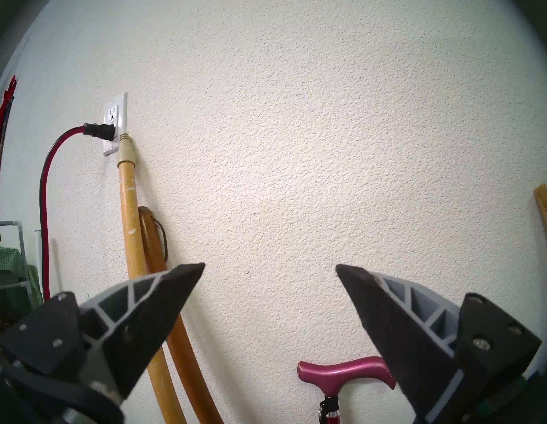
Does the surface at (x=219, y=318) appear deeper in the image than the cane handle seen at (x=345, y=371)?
yes
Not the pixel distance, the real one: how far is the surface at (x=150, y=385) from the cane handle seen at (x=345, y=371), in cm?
37.4 cm
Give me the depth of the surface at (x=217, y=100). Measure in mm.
309 mm
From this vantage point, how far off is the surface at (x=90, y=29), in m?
0.449 m
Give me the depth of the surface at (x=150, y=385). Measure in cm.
35.2 cm
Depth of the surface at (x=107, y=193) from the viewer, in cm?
38.1 cm
